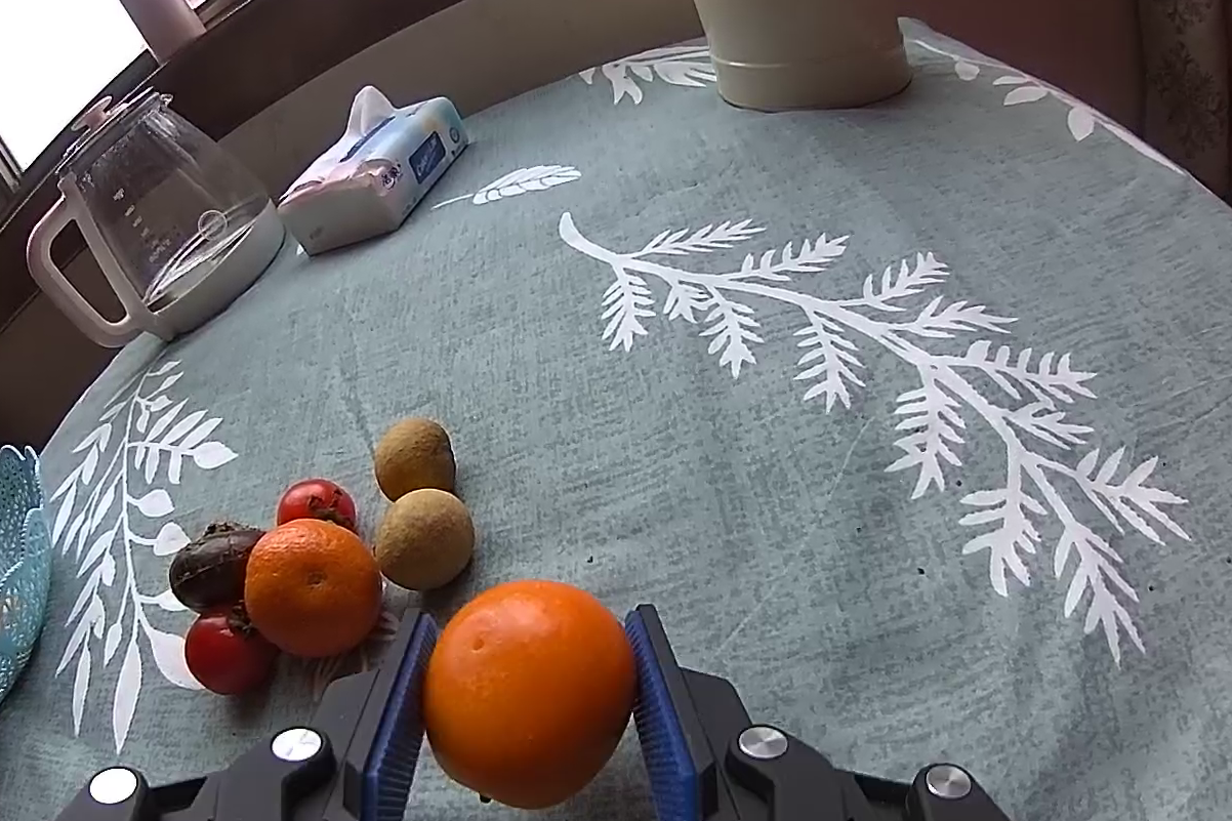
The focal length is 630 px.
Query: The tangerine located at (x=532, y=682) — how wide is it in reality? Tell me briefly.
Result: 3.4 cm, roughly.
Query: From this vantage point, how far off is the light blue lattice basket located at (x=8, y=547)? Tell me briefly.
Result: 31.4 cm.
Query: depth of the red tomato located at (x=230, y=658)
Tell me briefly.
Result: Looks like 16.7 cm.
